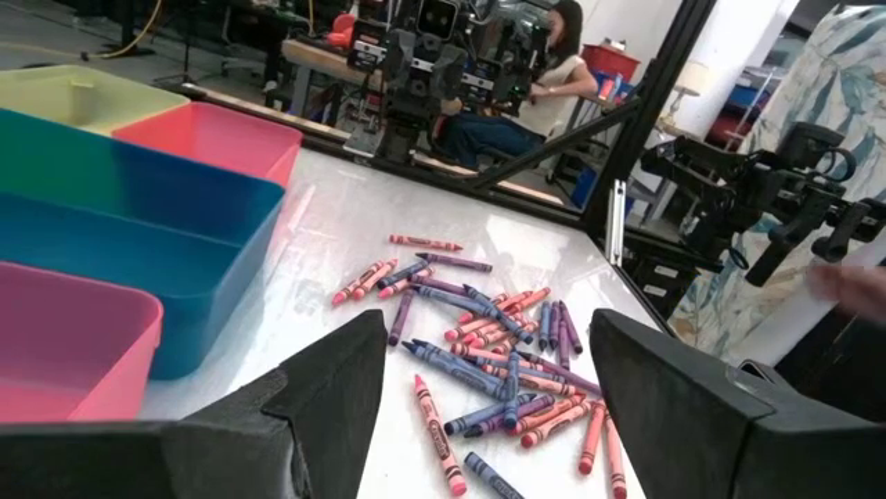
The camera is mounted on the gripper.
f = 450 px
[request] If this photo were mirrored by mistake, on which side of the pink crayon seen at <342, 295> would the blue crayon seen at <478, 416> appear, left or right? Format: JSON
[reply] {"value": "left"}
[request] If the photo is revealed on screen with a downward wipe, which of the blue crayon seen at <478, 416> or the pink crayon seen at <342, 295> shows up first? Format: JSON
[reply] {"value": "the pink crayon"}
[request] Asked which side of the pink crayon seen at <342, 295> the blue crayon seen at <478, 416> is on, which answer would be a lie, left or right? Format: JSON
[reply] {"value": "left"}
